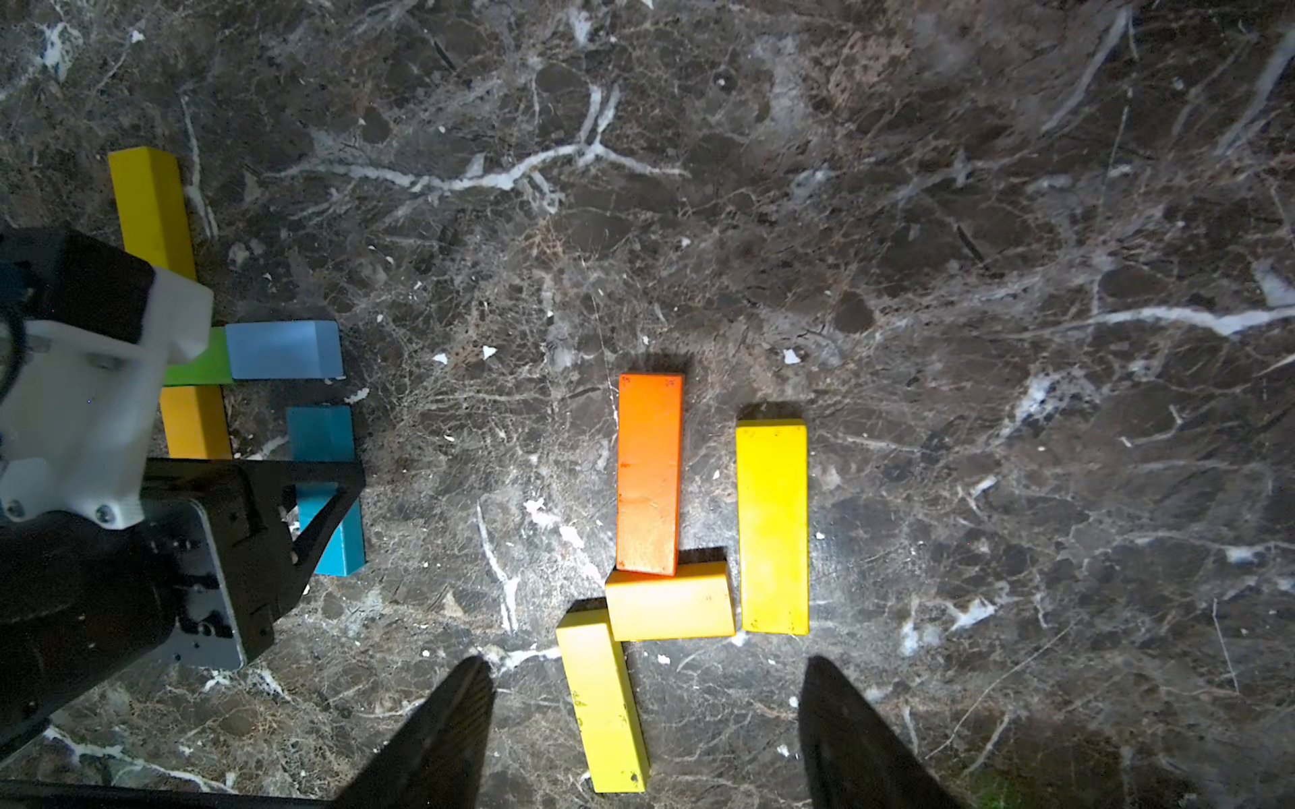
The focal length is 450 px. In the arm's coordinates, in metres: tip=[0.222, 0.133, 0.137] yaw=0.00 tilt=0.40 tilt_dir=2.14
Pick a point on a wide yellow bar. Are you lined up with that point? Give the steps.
Wide yellow bar: at (773, 524)
Where the gripper would land: (703, 489)
Offset right in the picture ≈ 0.032 m
Offset up in the picture ≈ -0.009 m
Picture right, in the arm's axes = (cos(yaw), sin(yaw)) = (cos(0.00), sin(0.00)) = (1.000, 0.000)
Picture up, in the arm's axes = (-sin(yaw), cos(yaw)) = (0.000, 1.000)
Move = offset right * picture right + offset up * picture up = 0.032 * (1.000, 0.000) + (-0.009) * (0.000, 1.000) = (0.032, -0.009) m
Target = tip + move = (0.222, 0.133) + (0.032, -0.009) = (0.254, 0.124) m
Distance to move = sqrt(0.032^2 + (-0.009)^2) = 0.033 m
Lined up (within 0.02 m)? 0.033 >= 0.02, so no
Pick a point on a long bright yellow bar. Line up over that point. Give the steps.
Long bright yellow bar: at (601, 699)
Where the gripper would land: (703, 489)
Offset right in the picture ≈ -0.048 m
Offset up in the picture ≈ -0.104 m
Picture right, in the arm's axes = (cos(yaw), sin(yaw)) = (cos(0.00), sin(0.00)) = (1.000, 0.000)
Picture up, in the arm's axes = (-sin(yaw), cos(yaw)) = (0.000, 1.000)
Move = offset right * picture right + offset up * picture up = -0.048 * (1.000, 0.000) + (-0.104) * (0.000, 1.000) = (-0.048, -0.104) m
Target = tip + move = (0.222, 0.133) + (-0.048, -0.104) = (0.174, 0.029) m
Distance to move = sqrt((-0.048)^2 + (-0.104)^2) = 0.115 m
Lined up before the move (within 0.02 m)? 0.115 >= 0.02, so no
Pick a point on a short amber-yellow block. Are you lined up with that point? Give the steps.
Short amber-yellow block: at (669, 601)
Where the gripper would land: (703, 489)
Offset right in the picture ≈ -0.014 m
Offset up in the picture ≈ -0.049 m
Picture right, in the arm's axes = (cos(yaw), sin(yaw)) = (cos(0.00), sin(0.00)) = (1.000, 0.000)
Picture up, in the arm's axes = (-sin(yaw), cos(yaw)) = (0.000, 1.000)
Move = offset right * picture right + offset up * picture up = -0.014 * (1.000, 0.000) + (-0.049) * (0.000, 1.000) = (-0.014, -0.049) m
Target = tip + move = (0.222, 0.133) + (-0.014, -0.049) = (0.208, 0.084) m
Distance to move = sqrt((-0.014)^2 + (-0.049)^2) = 0.051 m
Lined up (within 0.02 m)? 0.051 >= 0.02, so no
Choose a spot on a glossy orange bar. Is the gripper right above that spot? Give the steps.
Glossy orange bar: at (649, 473)
Where the gripper would land: (703, 489)
Offset right in the picture ≈ -0.024 m
Offset up in the picture ≈ 0.009 m
Picture right, in the arm's axes = (cos(yaw), sin(yaw)) = (cos(0.00), sin(0.00)) = (1.000, 0.000)
Picture up, in the arm's axes = (-sin(yaw), cos(yaw)) = (0.000, 1.000)
Move = offset right * picture right + offset up * picture up = -0.024 * (1.000, 0.000) + 0.009 * (0.000, 1.000) = (-0.024, 0.009) m
Target = tip + move = (0.222, 0.133) + (-0.024, 0.009) = (0.198, 0.142) m
Distance to move = sqrt((-0.024)^2 + 0.009^2) = 0.026 m
Lined up (within 0.02 m)? 0.026 >= 0.02, so no
